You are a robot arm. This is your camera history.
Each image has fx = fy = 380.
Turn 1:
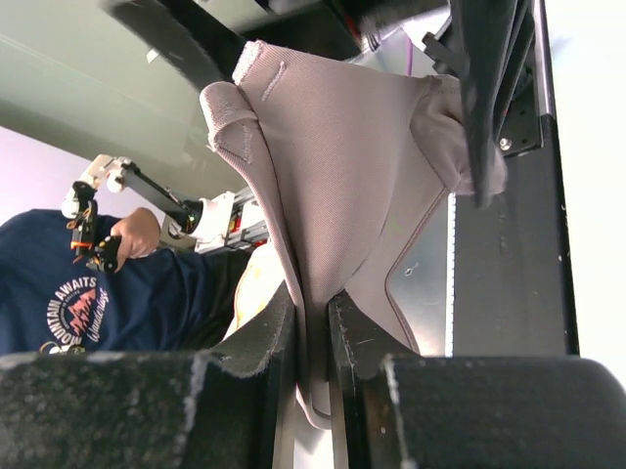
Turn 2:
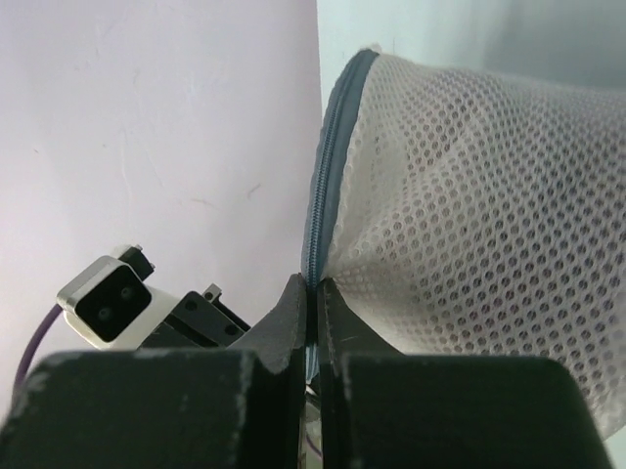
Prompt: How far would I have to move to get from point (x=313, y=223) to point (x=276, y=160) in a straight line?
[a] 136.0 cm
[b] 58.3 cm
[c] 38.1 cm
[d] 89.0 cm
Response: b

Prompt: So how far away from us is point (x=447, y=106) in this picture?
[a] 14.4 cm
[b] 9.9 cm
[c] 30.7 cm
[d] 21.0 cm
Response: a

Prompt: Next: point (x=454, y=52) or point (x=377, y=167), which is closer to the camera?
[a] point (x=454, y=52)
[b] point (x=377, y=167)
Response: b

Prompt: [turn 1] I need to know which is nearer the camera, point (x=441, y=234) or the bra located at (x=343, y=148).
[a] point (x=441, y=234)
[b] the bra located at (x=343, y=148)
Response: b

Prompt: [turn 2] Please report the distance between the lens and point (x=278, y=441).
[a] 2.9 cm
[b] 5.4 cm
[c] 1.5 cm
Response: b

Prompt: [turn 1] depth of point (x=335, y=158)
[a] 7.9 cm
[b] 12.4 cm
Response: b

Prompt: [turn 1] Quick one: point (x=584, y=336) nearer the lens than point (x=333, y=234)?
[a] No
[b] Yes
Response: a

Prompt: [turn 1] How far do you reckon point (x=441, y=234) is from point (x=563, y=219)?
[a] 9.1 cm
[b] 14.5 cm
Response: b

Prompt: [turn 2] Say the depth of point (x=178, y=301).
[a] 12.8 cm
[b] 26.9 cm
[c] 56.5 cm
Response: b

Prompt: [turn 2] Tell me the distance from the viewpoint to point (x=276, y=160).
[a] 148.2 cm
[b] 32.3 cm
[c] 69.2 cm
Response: c

